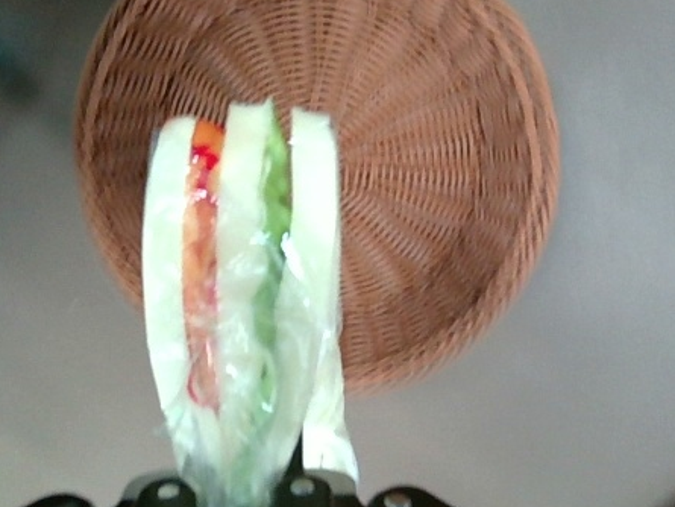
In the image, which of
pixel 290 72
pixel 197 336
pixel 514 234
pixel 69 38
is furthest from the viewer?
pixel 69 38

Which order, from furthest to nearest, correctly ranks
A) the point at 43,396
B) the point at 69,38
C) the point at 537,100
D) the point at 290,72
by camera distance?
the point at 43,396
the point at 69,38
the point at 290,72
the point at 537,100

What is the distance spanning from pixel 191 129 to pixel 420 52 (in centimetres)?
25.0

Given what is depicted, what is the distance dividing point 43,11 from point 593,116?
0.370 metres

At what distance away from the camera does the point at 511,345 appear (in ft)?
1.410

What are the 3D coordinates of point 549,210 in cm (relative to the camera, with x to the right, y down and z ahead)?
(12.1, -2.5, 33.5)

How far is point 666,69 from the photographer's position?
1.175 feet

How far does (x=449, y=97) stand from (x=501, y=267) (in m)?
0.110

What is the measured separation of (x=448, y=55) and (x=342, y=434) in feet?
0.893

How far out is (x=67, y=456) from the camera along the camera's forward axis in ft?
1.684

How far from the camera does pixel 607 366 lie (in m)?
0.427

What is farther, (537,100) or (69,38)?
(69,38)

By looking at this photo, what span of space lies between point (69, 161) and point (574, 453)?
1.432ft

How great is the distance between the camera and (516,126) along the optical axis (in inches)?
13.17

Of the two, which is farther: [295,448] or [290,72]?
[290,72]

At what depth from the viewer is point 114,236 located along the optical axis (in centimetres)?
38.5

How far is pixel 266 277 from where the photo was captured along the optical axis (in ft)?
0.433

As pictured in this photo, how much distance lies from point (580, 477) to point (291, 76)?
369mm

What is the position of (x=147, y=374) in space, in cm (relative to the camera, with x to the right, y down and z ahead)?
(-15.3, 9.7, 47.5)

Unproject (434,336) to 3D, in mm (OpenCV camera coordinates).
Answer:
(61, 52, 373)

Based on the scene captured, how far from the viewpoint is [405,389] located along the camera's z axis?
45.1 centimetres

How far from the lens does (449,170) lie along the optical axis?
37.9cm
